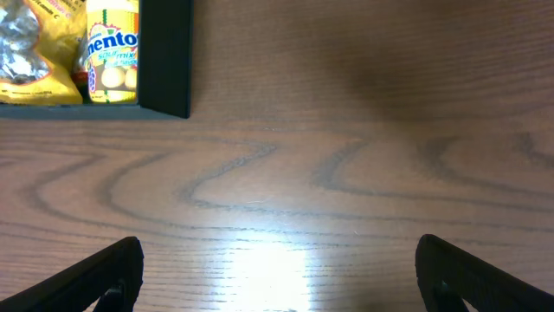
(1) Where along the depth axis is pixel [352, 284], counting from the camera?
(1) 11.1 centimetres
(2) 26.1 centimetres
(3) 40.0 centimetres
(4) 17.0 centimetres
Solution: 2
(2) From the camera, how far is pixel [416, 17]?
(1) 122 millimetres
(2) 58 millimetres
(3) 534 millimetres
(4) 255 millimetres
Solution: 4
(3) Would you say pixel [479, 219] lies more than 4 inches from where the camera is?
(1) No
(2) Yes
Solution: 2
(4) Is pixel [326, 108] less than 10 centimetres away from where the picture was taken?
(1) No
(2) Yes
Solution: 1
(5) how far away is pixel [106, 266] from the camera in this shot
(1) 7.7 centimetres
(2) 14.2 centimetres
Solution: 1
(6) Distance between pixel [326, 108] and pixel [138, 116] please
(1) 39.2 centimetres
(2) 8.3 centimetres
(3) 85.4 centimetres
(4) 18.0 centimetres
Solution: 4
